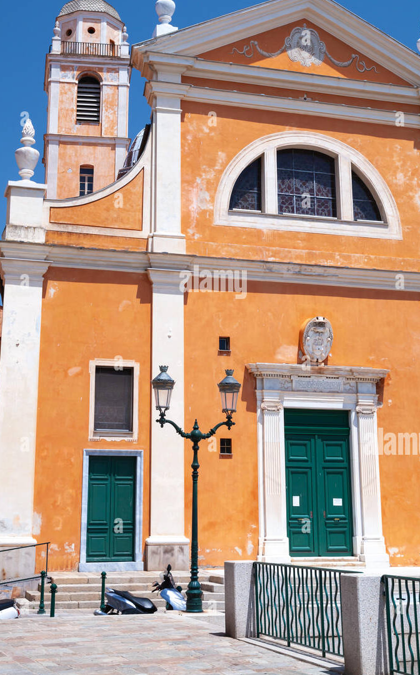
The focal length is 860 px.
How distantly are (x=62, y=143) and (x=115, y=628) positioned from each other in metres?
31.0

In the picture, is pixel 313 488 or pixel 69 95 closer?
pixel 313 488

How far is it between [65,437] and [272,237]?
249 inches

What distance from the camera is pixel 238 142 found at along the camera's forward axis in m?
19.5

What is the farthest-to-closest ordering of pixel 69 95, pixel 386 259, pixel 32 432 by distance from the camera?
pixel 69 95, pixel 386 259, pixel 32 432

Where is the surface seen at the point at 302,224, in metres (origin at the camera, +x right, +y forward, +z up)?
(2.10, 19.44, 2.54)

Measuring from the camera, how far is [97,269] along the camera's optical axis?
17.9 m

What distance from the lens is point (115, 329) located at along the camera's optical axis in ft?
58.3

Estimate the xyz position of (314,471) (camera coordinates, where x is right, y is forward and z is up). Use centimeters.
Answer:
(224, 1852, -287)

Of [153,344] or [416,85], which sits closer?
[153,344]

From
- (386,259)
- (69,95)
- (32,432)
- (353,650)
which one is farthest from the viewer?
(69,95)

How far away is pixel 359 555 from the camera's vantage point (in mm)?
18260

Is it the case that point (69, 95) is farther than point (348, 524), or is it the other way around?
point (69, 95)

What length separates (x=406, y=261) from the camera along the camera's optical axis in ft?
65.7

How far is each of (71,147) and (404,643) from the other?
34564mm

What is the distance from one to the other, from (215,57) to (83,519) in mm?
10661

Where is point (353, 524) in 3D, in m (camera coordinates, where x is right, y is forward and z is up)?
(3.06, 18.56, -3.99)

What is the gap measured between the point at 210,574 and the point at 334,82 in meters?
11.6

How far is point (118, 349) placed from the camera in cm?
1771

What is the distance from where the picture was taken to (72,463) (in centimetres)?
1693

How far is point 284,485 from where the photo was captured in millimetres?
18064

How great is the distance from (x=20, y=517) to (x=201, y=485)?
360 cm

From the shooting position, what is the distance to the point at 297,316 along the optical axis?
746 inches
